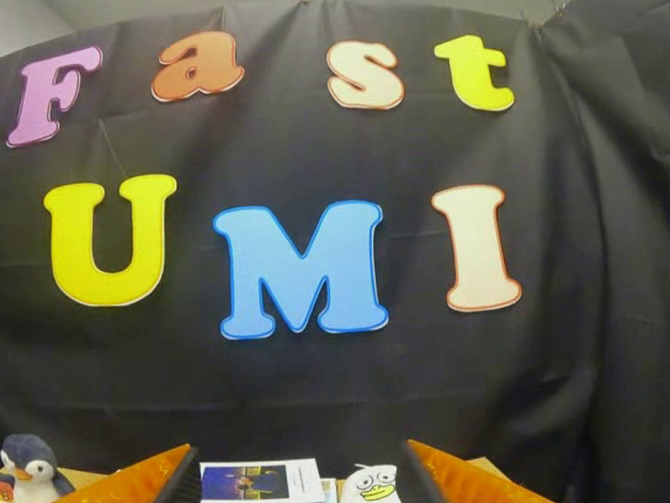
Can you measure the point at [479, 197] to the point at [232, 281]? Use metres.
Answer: 0.57 metres
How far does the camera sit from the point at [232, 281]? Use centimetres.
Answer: 80 centimetres
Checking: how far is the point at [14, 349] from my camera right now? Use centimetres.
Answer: 73 centimetres
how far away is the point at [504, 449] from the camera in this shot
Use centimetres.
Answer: 78 centimetres
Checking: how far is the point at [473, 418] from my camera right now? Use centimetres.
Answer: 80 centimetres
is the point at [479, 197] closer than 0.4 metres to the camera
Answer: no
